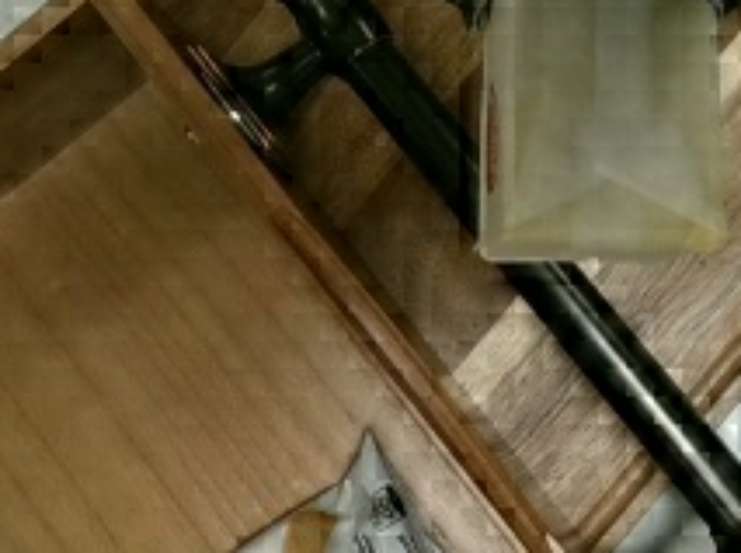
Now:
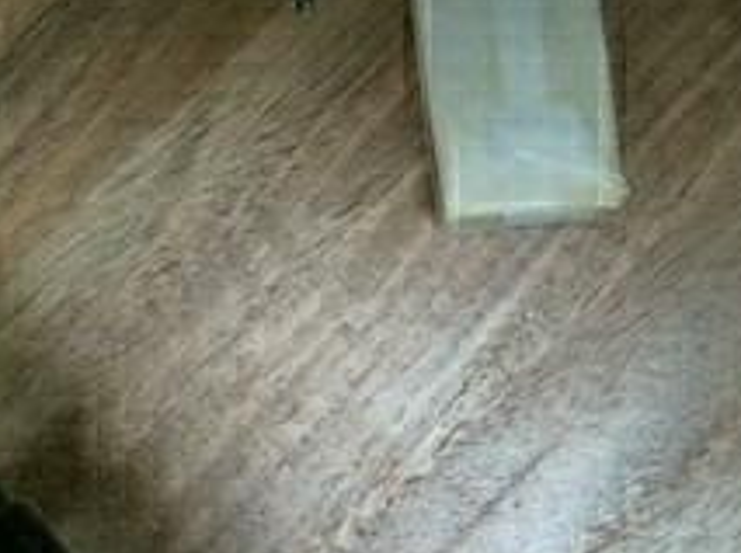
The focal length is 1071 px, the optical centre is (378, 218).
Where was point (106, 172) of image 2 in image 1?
out of view
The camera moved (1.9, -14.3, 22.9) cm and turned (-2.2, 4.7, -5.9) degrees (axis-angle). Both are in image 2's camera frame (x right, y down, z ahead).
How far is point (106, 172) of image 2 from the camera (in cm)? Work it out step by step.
In image 1: out of view, so can't triangulate
Depth by eye ≈ 21.8 cm
